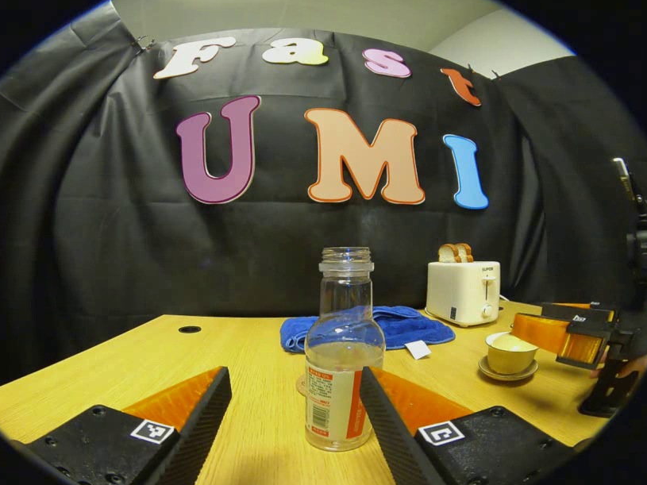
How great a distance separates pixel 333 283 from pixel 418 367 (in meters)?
0.252

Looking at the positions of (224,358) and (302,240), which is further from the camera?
(302,240)

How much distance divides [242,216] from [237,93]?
1.479ft

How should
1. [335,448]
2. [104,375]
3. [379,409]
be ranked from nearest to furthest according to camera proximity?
[379,409], [335,448], [104,375]

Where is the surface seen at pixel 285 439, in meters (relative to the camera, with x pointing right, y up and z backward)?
(-0.028, -0.194, -0.156)

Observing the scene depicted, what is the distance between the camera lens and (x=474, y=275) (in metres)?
0.468

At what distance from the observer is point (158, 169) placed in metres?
0.566

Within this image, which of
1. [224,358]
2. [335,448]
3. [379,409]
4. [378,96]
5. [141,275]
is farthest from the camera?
[378,96]

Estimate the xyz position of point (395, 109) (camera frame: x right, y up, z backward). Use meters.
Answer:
(0.237, 0.478, -0.683)

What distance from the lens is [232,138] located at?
59.7 cm

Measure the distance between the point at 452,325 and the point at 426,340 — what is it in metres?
0.140

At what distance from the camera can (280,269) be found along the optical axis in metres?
0.593

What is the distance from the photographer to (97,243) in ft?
1.646

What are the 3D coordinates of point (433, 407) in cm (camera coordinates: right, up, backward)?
(5.3, -8.2, -8.4)

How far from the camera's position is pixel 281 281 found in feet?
1.941

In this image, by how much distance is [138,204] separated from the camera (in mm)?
550

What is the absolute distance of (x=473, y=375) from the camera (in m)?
0.247

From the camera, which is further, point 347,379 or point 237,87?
point 237,87

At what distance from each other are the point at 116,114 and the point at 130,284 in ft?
2.078

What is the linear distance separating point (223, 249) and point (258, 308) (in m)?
0.184

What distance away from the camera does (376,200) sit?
0.643 meters

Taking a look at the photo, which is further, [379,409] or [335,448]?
[335,448]

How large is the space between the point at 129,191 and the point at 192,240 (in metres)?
0.267
